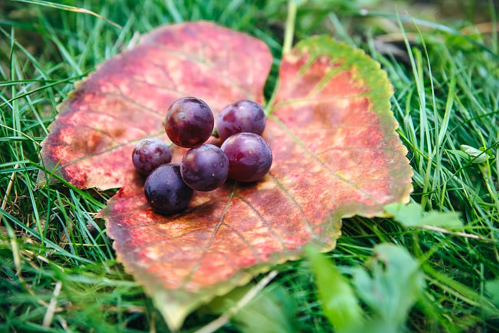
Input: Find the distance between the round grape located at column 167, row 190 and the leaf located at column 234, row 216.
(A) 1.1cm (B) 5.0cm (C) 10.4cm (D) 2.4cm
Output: (D) 2.4cm
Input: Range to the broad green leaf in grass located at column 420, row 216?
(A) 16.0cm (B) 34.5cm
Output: (A) 16.0cm
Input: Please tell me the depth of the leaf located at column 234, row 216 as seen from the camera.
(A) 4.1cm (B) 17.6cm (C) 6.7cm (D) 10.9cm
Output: (B) 17.6cm
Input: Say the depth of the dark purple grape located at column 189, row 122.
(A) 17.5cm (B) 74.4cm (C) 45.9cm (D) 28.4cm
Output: (A) 17.5cm
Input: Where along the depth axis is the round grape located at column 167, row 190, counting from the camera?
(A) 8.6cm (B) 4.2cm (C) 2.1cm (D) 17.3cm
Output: (D) 17.3cm
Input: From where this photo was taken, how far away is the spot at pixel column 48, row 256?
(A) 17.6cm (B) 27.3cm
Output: (A) 17.6cm
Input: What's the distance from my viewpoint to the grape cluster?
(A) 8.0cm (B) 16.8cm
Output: (B) 16.8cm
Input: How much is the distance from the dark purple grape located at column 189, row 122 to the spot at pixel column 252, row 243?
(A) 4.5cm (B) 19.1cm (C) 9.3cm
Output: (A) 4.5cm
